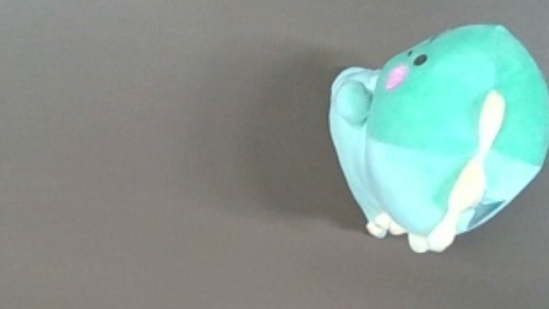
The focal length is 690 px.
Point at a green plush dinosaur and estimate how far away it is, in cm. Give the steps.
Location: (452, 138)
Edge pixels: (414, 47), (481, 223)
Size in the image = sqrt((481 - 414)**2 + (223 - 47)**2) = 188 px
True size ~ 10.9 cm
Depth = focal length * true size / size in the image = 690 * 10.9 / 188 = 40.0 cm
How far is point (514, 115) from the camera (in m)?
0.37
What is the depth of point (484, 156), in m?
0.37
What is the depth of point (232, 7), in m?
0.53
